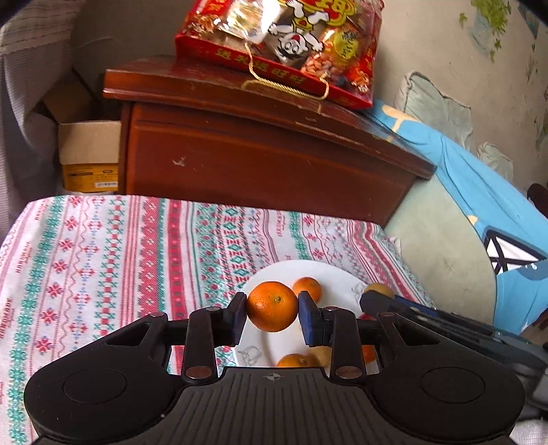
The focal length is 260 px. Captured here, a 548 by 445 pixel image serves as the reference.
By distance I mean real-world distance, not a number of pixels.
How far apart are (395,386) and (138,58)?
2.357ft

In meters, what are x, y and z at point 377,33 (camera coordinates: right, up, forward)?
(0.212, 0.422, 0.374)

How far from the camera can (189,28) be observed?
0.306m

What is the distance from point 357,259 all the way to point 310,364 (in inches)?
8.57

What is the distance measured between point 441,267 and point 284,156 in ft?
1.018

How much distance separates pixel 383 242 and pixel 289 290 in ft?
1.108

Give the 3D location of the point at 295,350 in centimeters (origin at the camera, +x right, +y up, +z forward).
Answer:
(1.9, -10.5, 22.0)

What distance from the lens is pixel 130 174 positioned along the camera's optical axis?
260mm

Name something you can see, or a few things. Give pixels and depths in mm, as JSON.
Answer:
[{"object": "orange mandarin", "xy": [272, 311], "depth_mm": 137}, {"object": "red snack bag", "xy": [284, 44], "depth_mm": 355}, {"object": "dark wooden cabinet", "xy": [260, 164], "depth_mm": 300}, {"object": "white plate", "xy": [328, 274], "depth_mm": 305}, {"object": "tabletop", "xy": [102, 260], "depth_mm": 215}]

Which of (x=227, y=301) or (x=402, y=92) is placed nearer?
(x=227, y=301)

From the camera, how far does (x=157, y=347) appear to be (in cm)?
7.3

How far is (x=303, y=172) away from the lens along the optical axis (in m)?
0.325

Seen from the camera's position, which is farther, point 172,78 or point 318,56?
point 318,56

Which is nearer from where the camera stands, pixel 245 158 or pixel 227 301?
pixel 227 301

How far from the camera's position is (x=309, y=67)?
394 millimetres

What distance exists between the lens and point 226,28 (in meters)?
0.323

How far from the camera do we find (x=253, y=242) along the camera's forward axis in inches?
12.18

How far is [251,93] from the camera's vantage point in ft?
0.736
